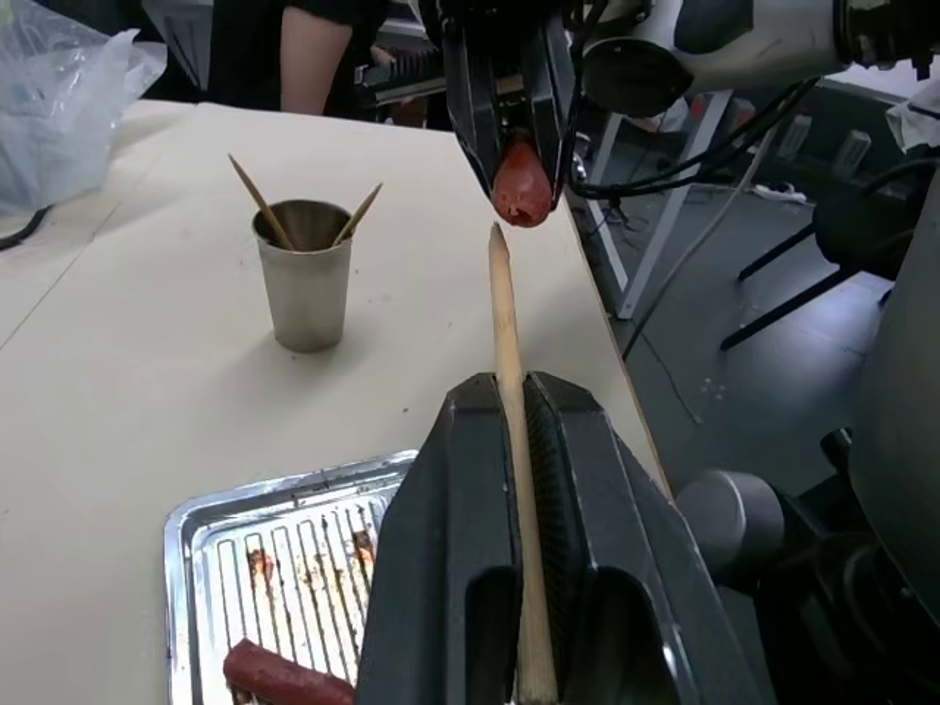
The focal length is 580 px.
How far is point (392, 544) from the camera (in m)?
0.063
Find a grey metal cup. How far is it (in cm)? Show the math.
Location: (303, 288)
Endpoints: (300, 200), (309, 352)
Span in pixels = √((309 - 300)² + (352 - 200)²) = 152 px
Actual span ≈ 9.8 cm
Distance from the camera = focal length · actual span / span in pixels = 580 · 9.8 / 152 = 37.4 cm
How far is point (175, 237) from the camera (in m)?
0.474
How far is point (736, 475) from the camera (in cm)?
51.1
